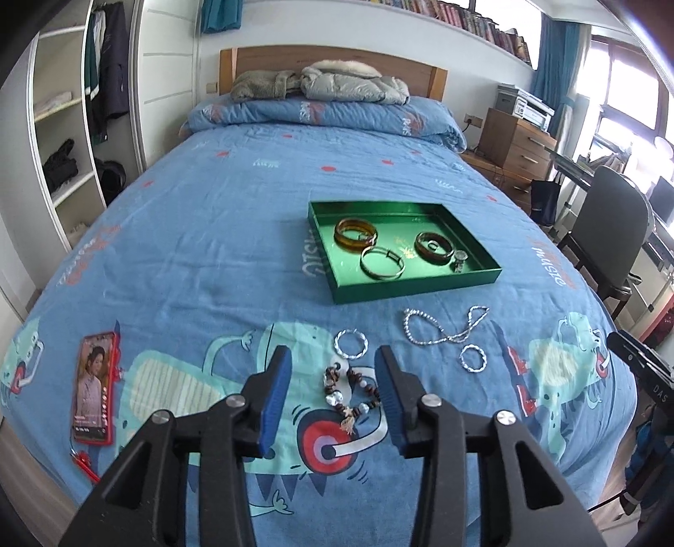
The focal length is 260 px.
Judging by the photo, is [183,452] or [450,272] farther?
[450,272]

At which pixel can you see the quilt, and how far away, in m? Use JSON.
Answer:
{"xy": [211, 236], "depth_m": 0.411}

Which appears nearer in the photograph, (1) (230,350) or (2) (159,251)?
(1) (230,350)

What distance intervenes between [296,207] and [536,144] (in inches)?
76.59

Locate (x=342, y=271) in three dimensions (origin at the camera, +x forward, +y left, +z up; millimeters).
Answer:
(379, -13, 18)

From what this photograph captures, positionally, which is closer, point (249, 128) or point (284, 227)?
point (284, 227)

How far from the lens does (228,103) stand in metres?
1.02

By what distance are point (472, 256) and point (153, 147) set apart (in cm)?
159.0

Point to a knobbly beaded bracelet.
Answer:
[350, 394]

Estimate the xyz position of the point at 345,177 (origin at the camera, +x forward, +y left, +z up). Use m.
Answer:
(0.641, -0.032, 0.280)

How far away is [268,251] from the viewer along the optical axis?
1.285 feet

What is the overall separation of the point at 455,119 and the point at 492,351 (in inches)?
78.26

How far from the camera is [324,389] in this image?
0.843 ft

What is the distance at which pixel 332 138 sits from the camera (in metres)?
0.96

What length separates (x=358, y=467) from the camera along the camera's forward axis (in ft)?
0.67

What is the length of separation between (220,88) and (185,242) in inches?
63.95

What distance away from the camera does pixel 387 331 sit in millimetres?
315

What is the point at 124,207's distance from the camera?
491 millimetres

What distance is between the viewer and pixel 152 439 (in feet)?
0.17
